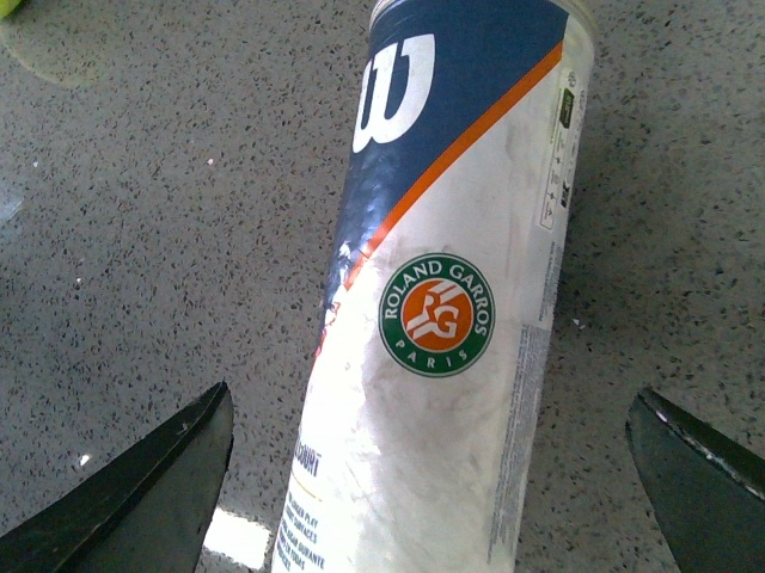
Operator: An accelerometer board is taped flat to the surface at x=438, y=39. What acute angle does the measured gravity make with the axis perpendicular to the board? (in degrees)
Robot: 6
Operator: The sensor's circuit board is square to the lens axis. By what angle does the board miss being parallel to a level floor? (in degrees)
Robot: 19
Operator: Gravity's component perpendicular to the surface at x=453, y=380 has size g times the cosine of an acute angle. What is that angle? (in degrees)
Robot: 22
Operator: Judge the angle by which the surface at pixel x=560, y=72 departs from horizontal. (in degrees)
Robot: 46
